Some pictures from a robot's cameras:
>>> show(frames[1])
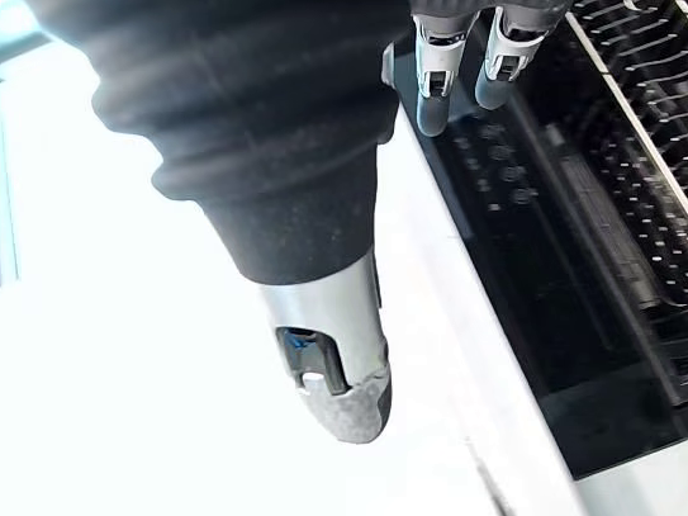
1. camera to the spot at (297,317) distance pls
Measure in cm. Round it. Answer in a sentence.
Along the camera's viewing axis, the spot at (297,317) is 8cm out.
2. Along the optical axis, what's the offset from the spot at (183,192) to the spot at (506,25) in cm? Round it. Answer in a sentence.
Measured from the camera, the spot at (506,25) sits behind the spot at (183,192) by 7cm.
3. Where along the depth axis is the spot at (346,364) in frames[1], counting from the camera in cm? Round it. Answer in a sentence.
The photo places the spot at (346,364) in frames[1] at a depth of 8cm.
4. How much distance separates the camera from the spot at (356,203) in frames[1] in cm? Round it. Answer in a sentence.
From where the picture was taken, the spot at (356,203) in frames[1] is about 7cm away.
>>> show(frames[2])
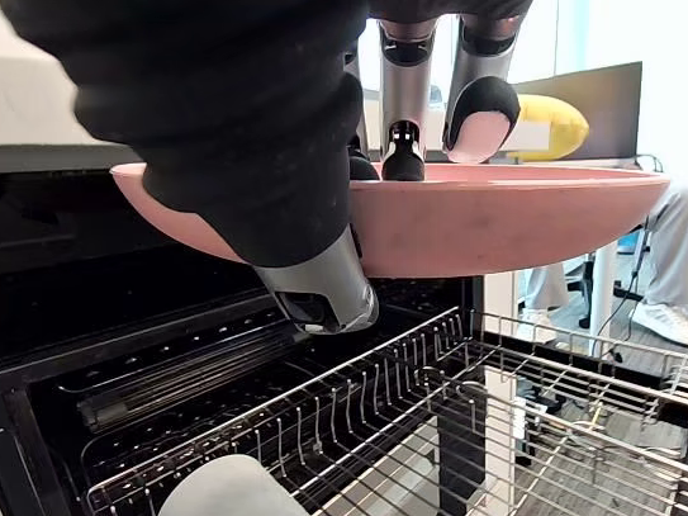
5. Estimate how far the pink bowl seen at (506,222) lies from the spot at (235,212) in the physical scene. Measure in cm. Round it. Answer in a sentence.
The actual distance between the spot at (235,212) and the pink bowl seen at (506,222) is close to 6cm.
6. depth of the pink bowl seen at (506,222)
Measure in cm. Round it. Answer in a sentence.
The camera sees the pink bowl seen at (506,222) at a depth of 9cm.
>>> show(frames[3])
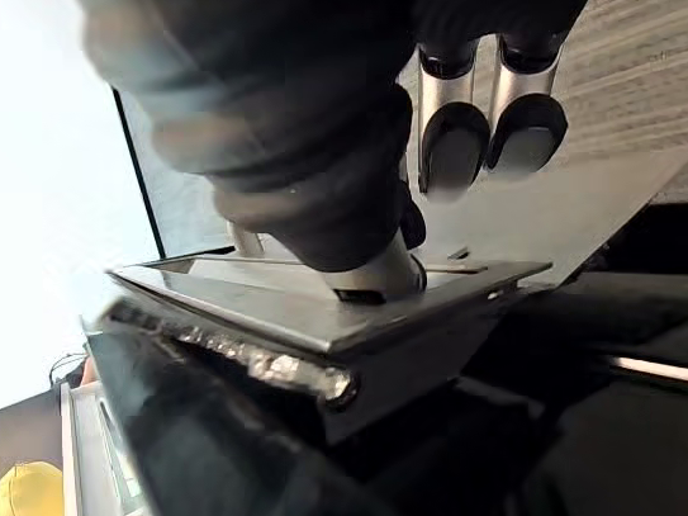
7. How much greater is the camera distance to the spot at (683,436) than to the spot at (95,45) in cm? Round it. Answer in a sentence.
How much farther the spot at (683,436) is than the spot at (95,45) from the camera: 3cm.
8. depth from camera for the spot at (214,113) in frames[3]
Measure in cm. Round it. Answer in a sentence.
Relative to the camera, the spot at (214,113) in frames[3] sits at a depth of 7cm.
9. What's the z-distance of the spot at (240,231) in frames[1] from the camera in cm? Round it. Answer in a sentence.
The camera is separated from the spot at (240,231) in frames[1] by 7cm.
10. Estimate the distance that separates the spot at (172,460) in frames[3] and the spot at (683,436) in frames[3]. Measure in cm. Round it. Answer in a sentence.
The Euclidean distance from the spot at (172,460) in frames[3] to the spot at (683,436) in frames[3] measures 13cm.
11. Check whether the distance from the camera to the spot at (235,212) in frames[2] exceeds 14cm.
no
